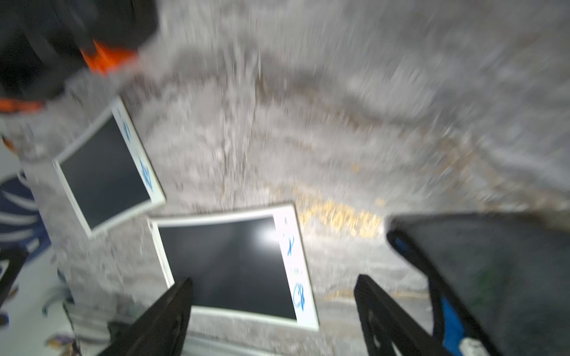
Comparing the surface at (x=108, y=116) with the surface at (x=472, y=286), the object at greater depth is the surface at (x=108, y=116).
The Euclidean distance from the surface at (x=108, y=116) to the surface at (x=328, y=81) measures 34cm.
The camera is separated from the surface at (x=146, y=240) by 34cm.
